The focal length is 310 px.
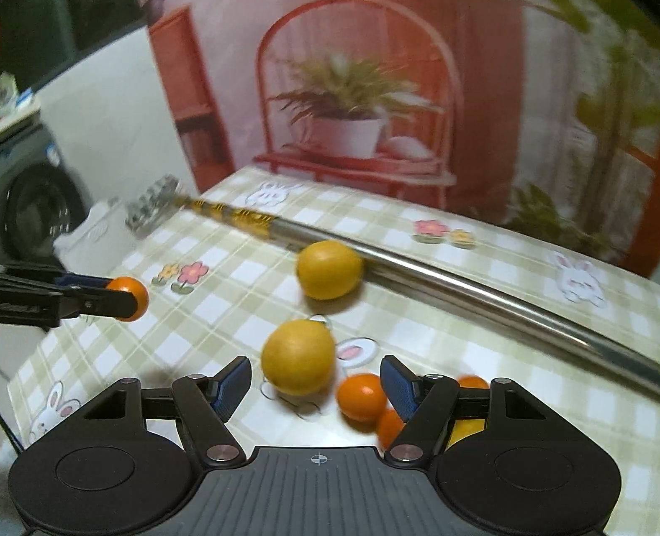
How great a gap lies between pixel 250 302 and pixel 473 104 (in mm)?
467

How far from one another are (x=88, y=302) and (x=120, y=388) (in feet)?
0.39

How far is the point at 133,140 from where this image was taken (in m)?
1.09

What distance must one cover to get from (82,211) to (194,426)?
5.040ft

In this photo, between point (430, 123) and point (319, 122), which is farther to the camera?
point (319, 122)

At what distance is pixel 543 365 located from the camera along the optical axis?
222 millimetres

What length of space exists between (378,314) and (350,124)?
1.417 ft

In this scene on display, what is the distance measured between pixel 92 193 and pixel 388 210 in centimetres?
144.5

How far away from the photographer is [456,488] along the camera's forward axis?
0.141 ft

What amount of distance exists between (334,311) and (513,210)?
443 millimetres

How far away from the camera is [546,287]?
28.7cm

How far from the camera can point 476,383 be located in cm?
19.5

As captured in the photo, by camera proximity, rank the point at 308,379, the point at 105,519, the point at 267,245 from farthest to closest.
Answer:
the point at 267,245 > the point at 308,379 > the point at 105,519

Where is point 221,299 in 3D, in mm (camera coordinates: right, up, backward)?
(-118, -33, -328)

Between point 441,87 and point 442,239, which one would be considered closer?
point 442,239

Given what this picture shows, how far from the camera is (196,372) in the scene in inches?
10.27

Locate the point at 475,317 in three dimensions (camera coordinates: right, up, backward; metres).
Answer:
(0.137, -0.044, -0.272)

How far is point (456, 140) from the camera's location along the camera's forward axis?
0.50 metres

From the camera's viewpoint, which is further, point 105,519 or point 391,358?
point 391,358

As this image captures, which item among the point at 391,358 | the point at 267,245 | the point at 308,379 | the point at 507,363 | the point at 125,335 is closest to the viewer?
the point at 391,358

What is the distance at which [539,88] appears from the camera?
1.174 feet

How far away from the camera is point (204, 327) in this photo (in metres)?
0.30

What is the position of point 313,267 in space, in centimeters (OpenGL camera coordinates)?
(-1.5, 0.1, -28.2)
